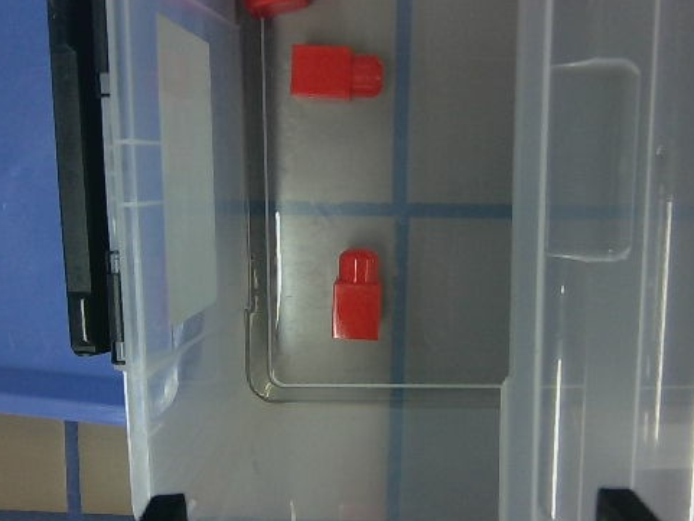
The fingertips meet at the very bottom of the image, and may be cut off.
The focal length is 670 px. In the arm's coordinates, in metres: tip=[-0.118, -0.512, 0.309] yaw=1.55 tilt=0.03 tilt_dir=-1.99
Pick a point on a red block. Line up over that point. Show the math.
Red block: pixel (358, 295)
Spot straight below the gripper: (370, 311)
Gap right in the picture ≈ -0.007 m
Gap up in the picture ≈ 0.011 m
Picture right, in the arm's axes = (cos(yaw), sin(yaw)) = (cos(1.55), sin(1.55)) = (0.021, 1.000)
Picture up, in the arm's axes = (-sin(yaw), cos(yaw)) = (-1.000, 0.021)
Move = gap right · picture right + gap up · picture up = -0.007 · (0.021, 1.000) + 0.011 · (-1.000, 0.021) = (-0.011, -0.007) m
Target = tip + move = (-0.118, -0.512) + (-0.011, -0.007) = (-0.129, -0.519) m
Distance to move = √((-0.011)² + (-0.007)²) = 0.013 m
Lined up before the move (within 0.02 m)? 0.013 < 0.02, so yes
